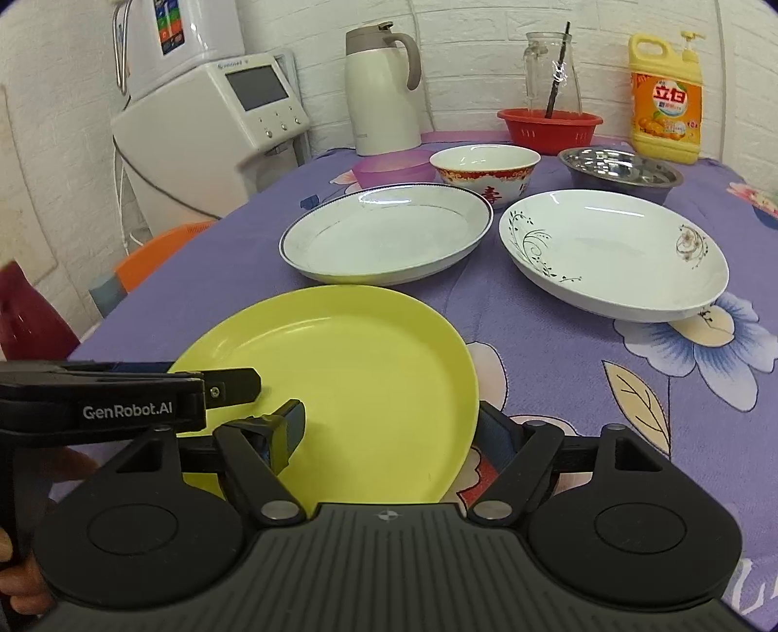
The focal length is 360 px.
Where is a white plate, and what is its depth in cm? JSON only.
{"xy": [387, 236], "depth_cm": 31.8}
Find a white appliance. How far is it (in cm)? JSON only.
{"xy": [206, 141], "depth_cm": 60.0}
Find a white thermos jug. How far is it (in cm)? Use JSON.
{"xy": [379, 78], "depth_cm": 54.7}
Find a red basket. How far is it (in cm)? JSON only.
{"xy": [560, 132], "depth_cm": 46.4}
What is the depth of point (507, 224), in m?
0.256
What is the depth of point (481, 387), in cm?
17.2
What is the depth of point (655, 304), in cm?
19.8
